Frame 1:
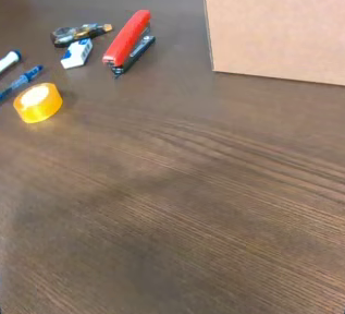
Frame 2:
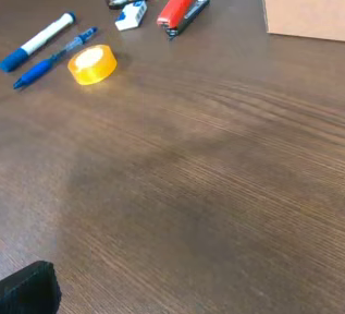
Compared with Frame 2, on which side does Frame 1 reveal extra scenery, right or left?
Right.
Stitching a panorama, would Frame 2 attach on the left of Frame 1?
Yes.
